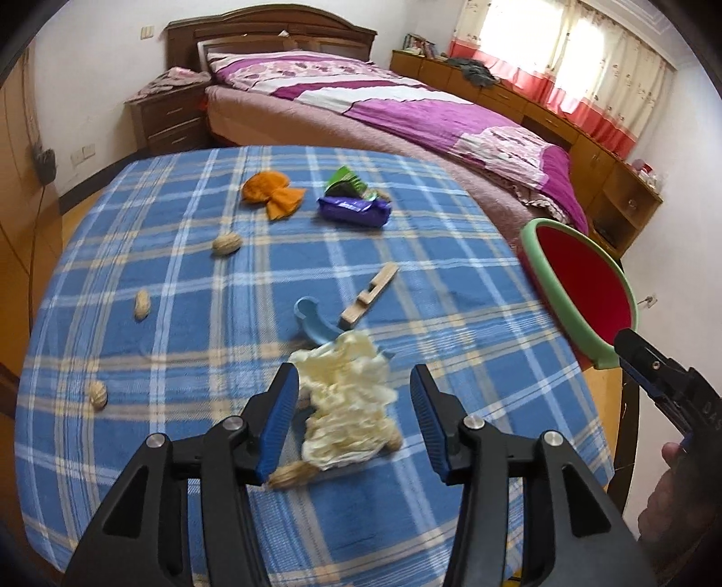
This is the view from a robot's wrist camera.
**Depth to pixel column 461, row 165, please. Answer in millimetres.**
around 718 mm

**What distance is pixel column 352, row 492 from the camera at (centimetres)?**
around 13.5 cm

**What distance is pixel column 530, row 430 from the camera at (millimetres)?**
around 174 mm

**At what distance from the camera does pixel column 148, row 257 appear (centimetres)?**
around 20.8 cm

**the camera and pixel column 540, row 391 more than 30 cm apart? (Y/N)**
N

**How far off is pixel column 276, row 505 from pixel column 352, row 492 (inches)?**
around 1.8 in

